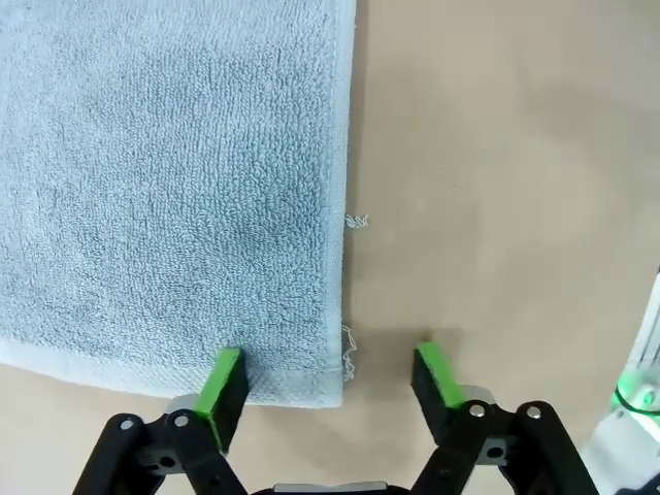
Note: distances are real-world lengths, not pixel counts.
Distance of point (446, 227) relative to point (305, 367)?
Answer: 7.8 centimeters
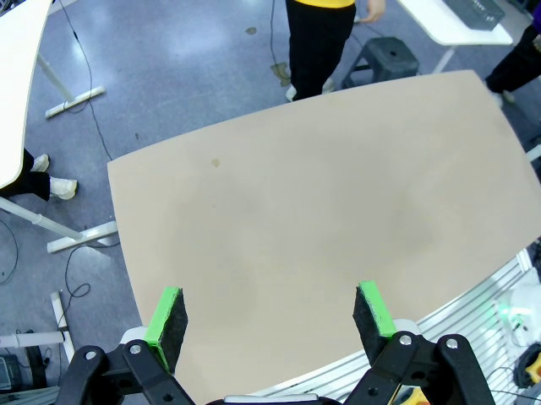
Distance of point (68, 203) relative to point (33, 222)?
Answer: 51.8 centimeters
